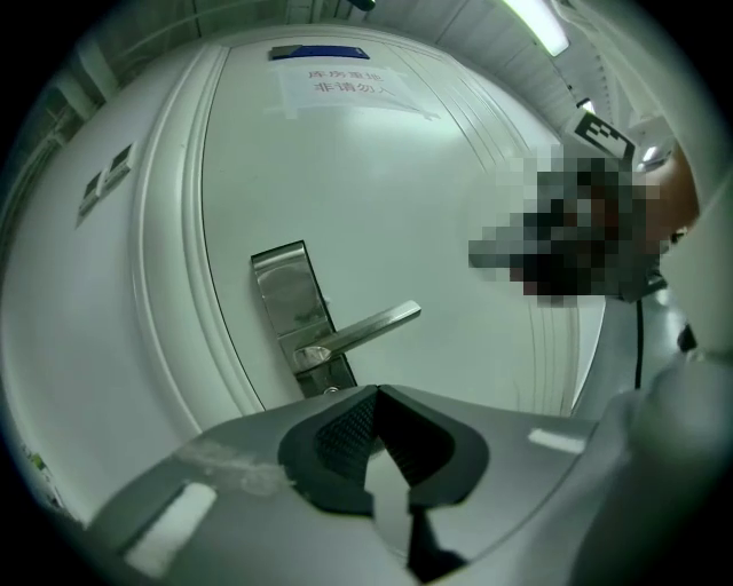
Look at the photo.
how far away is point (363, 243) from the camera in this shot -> Around 0.23 m.
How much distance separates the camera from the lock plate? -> It's 0.19 m away.
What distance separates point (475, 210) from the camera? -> 0.30 m.
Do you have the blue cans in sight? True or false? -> false
